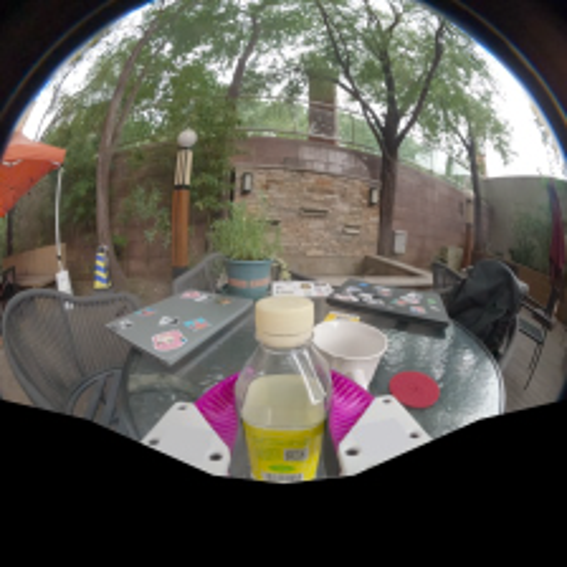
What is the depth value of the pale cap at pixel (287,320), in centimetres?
It's roughly 9.0 centimetres from the lens.
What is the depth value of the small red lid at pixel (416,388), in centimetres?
It's roughly 25.3 centimetres from the lens.
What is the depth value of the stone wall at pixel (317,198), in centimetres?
It's roughly 335.2 centimetres from the lens.
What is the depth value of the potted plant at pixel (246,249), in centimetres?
It's roughly 63.2 centimetres from the lens.
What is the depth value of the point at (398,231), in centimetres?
It's roughly 353.6 centimetres from the lens.
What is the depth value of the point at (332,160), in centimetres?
It's roughly 324.4 centimetres from the lens.
